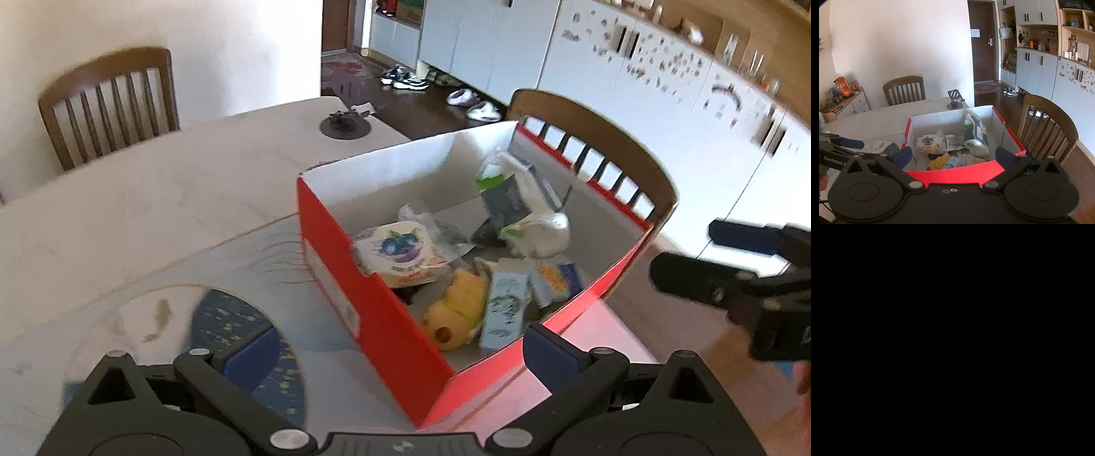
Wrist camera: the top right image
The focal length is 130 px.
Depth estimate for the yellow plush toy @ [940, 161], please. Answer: It's 12.5 inches away.
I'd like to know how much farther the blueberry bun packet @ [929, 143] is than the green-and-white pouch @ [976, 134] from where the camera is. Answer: Estimated 1.9 inches.
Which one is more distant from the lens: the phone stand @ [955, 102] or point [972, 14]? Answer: Probably point [972, 14].
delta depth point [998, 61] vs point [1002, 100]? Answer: Approximately 17.1 inches.
